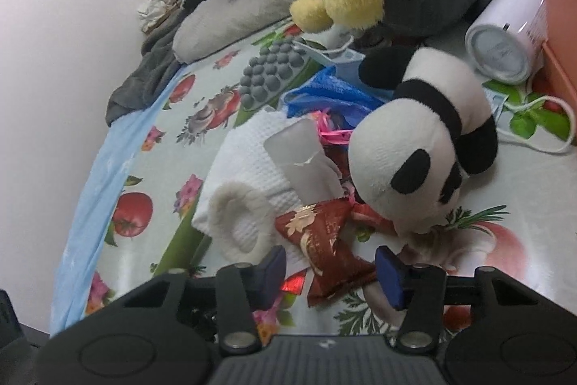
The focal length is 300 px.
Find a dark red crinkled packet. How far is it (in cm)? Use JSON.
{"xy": [314, 227], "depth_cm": 18.7}
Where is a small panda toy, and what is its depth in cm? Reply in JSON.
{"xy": [413, 149], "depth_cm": 11.8}
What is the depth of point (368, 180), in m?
0.133
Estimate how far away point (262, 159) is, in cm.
21.6
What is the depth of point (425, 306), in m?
0.076
